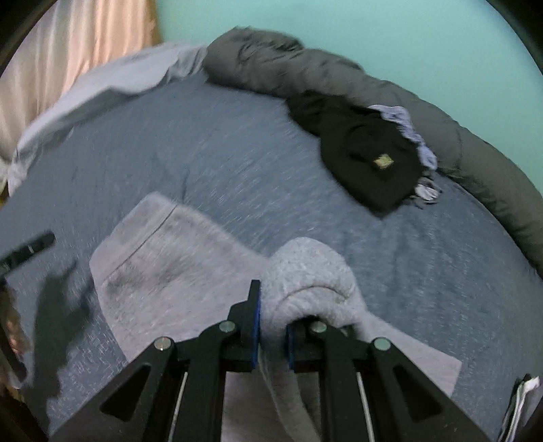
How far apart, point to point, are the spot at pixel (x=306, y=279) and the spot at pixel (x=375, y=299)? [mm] 209 millimetres
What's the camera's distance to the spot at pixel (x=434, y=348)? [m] 0.204 metres
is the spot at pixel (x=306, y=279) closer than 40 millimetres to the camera No
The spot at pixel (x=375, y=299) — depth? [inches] 9.7 inches
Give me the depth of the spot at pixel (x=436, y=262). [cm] 29.4 centimetres
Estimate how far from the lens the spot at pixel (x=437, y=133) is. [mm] 417 millimetres
